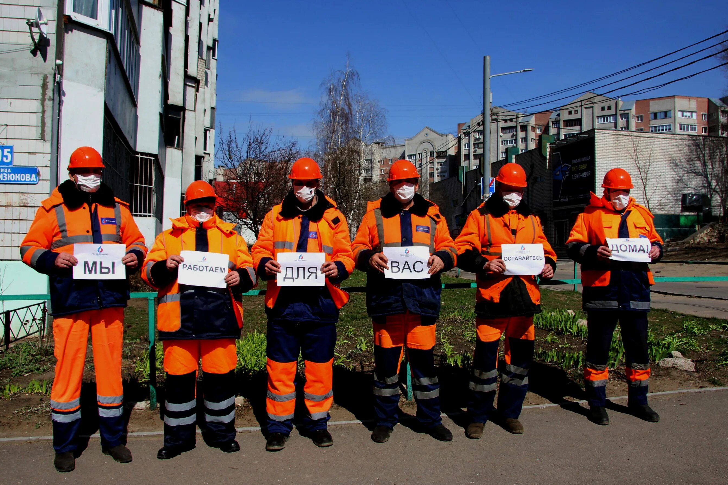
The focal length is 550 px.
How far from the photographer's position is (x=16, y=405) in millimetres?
4994

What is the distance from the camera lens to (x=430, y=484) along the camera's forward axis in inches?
146

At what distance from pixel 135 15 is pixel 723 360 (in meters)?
14.4

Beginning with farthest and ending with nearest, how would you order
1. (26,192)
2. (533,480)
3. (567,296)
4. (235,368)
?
(567,296) > (26,192) > (235,368) > (533,480)

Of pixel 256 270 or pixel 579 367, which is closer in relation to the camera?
pixel 256 270

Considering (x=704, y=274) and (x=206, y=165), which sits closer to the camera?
(x=704, y=274)

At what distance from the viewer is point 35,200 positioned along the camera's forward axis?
26.9ft

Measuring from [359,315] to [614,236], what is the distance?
622cm

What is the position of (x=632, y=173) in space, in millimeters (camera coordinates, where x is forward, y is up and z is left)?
(37782, 4791, -18704)

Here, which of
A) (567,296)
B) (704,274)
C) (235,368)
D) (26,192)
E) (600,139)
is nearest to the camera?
(235,368)

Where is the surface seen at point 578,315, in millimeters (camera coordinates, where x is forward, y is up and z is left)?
(10200, -1372, -4002)

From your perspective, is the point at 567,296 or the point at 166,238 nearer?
the point at 166,238

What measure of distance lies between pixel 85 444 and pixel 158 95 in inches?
518

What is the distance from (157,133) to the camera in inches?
600

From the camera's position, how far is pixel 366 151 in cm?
3565

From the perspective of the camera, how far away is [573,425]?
15.6ft

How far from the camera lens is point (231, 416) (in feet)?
13.8

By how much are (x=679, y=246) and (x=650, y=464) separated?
116ft

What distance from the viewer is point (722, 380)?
608cm

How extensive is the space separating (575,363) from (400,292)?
3.09m

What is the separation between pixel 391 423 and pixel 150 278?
2204 mm

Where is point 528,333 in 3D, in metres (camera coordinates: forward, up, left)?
(4.55, -0.76, -1.37)

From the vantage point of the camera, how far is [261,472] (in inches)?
152
